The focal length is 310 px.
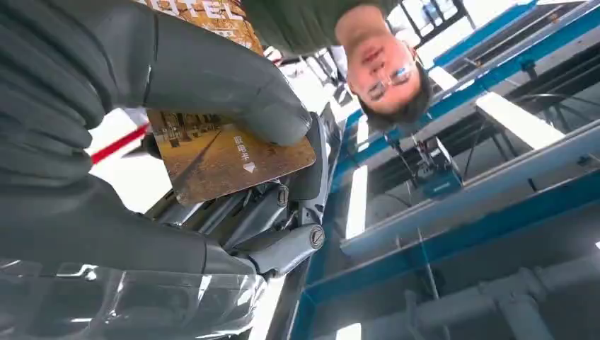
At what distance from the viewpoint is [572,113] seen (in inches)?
102.81

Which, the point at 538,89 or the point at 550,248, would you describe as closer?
the point at 550,248

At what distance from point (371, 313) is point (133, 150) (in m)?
1.93

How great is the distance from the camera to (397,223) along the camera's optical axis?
248.4 centimetres

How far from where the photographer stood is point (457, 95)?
3.88 metres

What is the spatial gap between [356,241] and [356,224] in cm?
24.3

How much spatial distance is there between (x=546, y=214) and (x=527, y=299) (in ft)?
1.94

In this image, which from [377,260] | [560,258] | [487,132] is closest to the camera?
[560,258]

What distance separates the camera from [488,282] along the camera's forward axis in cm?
190.5

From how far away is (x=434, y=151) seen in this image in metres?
2.20

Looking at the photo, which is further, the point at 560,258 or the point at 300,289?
the point at 300,289

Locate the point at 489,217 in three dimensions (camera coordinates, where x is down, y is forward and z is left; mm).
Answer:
(302, 2032, -1263)

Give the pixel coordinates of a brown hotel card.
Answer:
(227,151)

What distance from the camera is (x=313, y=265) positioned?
9.091ft

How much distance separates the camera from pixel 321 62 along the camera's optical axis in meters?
2.17

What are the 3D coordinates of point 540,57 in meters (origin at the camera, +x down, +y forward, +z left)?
(-1.372, 3.608, -2.858)

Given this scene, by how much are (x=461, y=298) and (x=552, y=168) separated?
110.7 cm

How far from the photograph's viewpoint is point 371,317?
2.23 metres
